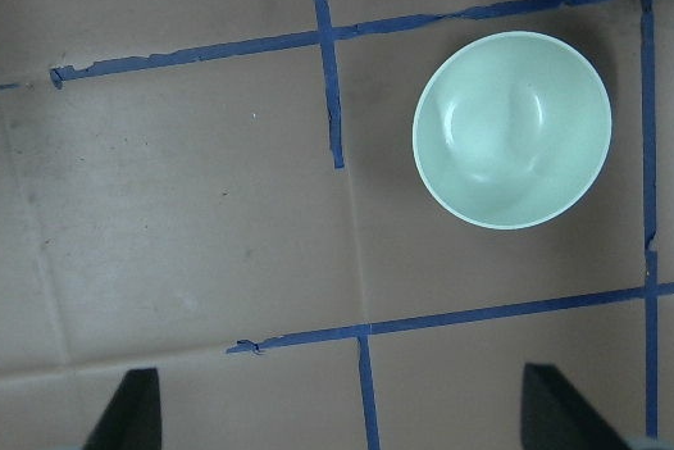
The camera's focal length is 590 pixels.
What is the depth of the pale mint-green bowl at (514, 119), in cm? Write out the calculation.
Real span ≈ 13.7 cm
Edge pixels: (511, 32), (511, 228)
Span in the image = 228 − 32 = 196 px
Depth = focal length × real span ÷ span in the image = 590 × 13.7 ÷ 196 = 41.2 cm
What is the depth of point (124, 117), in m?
0.452
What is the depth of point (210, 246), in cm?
47.4
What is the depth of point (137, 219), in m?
0.469
